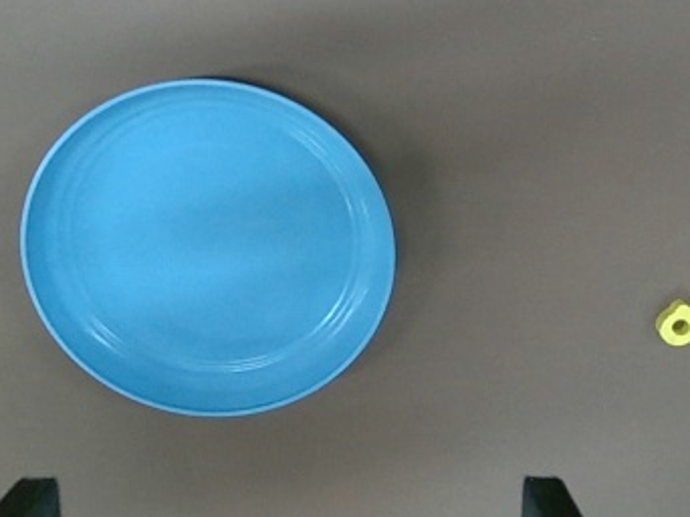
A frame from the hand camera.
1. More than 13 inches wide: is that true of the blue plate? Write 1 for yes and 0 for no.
0
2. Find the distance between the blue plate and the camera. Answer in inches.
Approximately 17 inches
